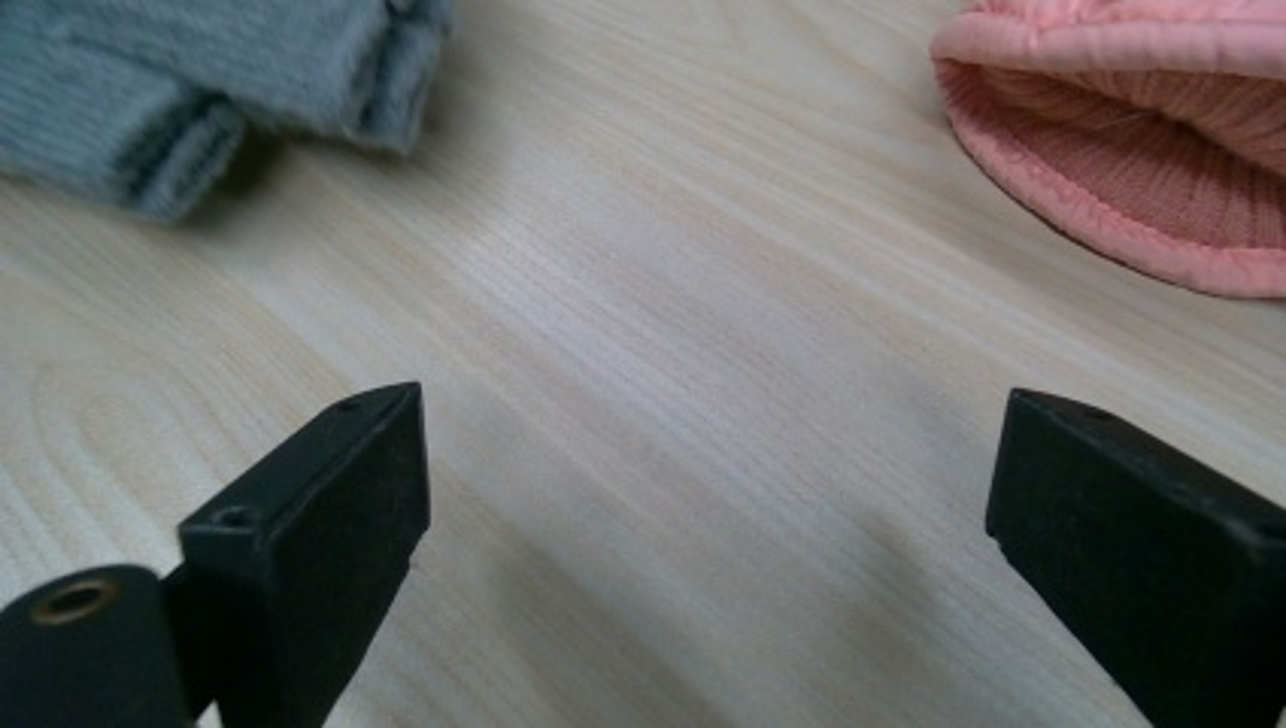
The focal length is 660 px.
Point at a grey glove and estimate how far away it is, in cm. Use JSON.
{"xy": [119, 134], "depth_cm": 12.6}
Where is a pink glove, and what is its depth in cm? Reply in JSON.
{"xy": [1114, 98], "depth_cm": 13.2}
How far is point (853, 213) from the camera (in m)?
0.146
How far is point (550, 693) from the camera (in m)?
0.105
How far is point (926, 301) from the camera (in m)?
0.136
